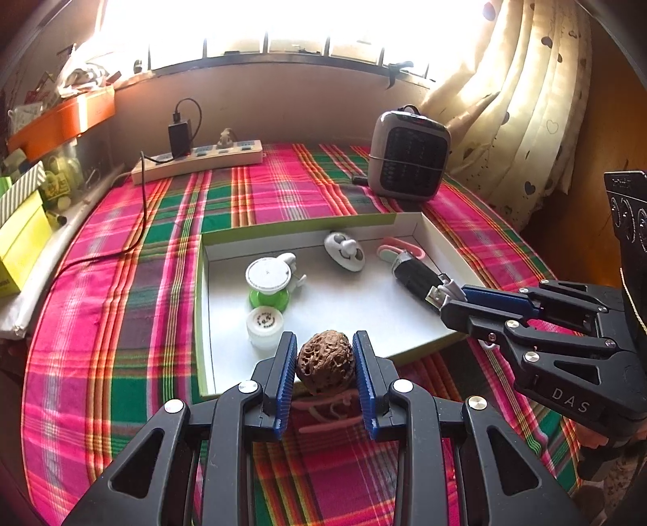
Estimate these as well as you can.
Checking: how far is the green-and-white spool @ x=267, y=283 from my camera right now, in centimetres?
Depth: 17.6 centimetres.

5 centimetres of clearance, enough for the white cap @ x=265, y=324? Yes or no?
yes

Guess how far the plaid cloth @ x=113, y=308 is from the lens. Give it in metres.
I'd estimate 0.174 metres.

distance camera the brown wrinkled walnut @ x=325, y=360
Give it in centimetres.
9.9 centimetres.

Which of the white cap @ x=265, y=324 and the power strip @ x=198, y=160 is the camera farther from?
The farther one is the power strip.

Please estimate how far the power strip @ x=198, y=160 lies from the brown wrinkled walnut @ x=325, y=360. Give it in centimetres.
41.4 centimetres or so.

